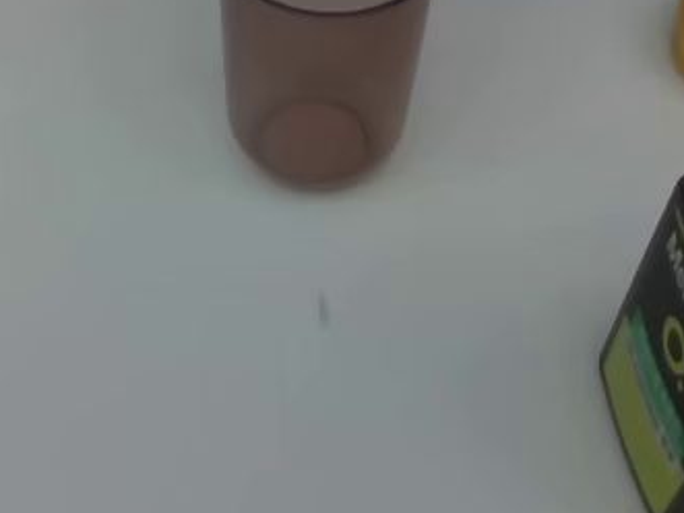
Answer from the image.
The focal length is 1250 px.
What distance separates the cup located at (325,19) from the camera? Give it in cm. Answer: The depth is 35.0 centimetres.
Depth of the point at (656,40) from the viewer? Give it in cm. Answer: Estimated at 48.2 centimetres.
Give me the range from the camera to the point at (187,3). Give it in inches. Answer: Around 18.9 inches.
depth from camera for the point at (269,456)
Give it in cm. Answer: The depth is 37.4 centimetres.
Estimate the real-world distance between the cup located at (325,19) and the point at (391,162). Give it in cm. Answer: It comes to 9.9 centimetres.
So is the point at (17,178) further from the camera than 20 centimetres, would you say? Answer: Yes.
